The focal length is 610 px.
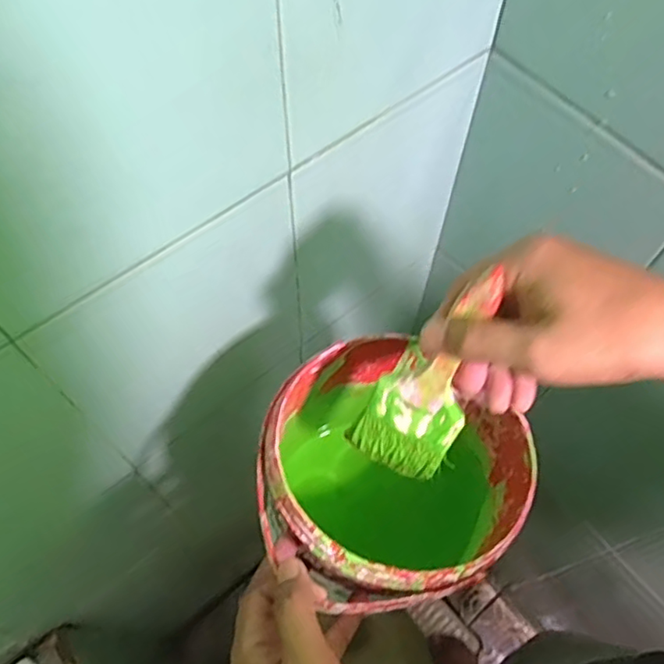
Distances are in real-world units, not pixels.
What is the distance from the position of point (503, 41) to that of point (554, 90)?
0.184ft

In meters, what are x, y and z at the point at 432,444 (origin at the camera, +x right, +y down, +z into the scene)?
(0.065, 0.073, 0.386)

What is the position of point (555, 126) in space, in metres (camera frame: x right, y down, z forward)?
(0.177, -0.161, 0.485)

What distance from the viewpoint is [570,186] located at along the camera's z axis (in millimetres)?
501

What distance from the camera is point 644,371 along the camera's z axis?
266 mm

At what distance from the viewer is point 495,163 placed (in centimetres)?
55.2

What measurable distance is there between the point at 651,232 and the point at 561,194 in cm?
8.1

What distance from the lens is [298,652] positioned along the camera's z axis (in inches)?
11.88

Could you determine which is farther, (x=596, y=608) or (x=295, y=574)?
(x=596, y=608)

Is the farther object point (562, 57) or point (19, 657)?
point (19, 657)

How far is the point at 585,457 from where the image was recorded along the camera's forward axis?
778 millimetres

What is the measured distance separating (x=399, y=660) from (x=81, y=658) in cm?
73.7

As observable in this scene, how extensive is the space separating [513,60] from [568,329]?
0.304m

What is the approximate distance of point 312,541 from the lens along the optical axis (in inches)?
14.49

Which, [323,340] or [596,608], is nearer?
[323,340]

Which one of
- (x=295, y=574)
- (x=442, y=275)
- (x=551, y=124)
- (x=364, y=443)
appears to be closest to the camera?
(x=295, y=574)

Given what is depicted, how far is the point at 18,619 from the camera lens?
0.894 m

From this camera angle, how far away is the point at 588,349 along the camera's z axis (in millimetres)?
268

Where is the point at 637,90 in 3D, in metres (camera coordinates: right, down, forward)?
(0.210, -0.165, 0.420)

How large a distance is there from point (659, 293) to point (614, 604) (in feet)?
2.608

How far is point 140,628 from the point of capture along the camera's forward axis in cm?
96.0

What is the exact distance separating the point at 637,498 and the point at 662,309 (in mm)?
580

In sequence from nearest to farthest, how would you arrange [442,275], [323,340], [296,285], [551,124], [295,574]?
[295,574]
[551,124]
[296,285]
[323,340]
[442,275]
